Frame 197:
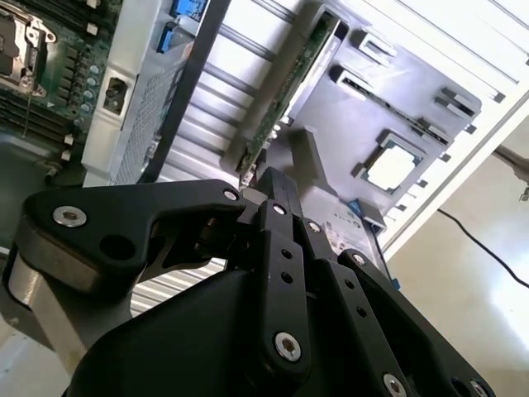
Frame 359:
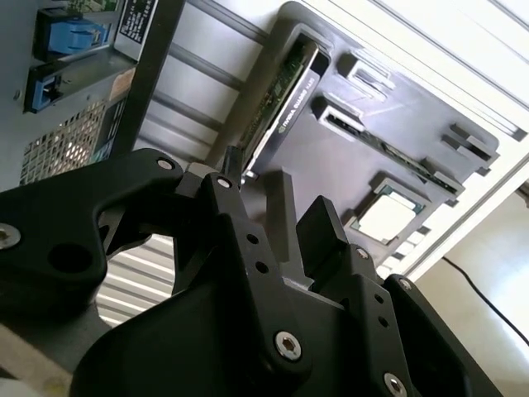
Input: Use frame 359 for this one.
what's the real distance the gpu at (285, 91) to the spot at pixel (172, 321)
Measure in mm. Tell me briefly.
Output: I'd say 153mm.
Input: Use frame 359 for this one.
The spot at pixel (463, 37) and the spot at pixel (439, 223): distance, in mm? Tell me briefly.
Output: approx 173mm
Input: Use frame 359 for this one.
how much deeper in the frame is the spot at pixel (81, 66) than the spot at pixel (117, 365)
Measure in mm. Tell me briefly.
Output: 124mm farther.
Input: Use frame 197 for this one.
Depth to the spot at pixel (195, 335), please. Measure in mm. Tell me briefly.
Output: Close to 63mm.
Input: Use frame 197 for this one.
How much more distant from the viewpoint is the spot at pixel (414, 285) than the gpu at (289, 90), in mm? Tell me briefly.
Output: Roughly 1403mm.
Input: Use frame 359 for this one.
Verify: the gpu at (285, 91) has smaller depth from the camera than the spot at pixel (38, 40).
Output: no
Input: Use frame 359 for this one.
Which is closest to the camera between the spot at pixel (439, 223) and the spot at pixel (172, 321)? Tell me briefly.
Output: The spot at pixel (172, 321).
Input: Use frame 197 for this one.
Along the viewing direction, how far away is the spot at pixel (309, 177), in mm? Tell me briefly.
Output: 271mm from the camera.
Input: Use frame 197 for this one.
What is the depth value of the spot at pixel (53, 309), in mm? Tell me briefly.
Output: Maybe 64mm.
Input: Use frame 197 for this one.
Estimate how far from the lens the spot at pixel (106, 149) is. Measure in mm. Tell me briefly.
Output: About 195mm.
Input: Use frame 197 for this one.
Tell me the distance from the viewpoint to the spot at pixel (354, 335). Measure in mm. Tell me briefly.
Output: I'd say 73mm.
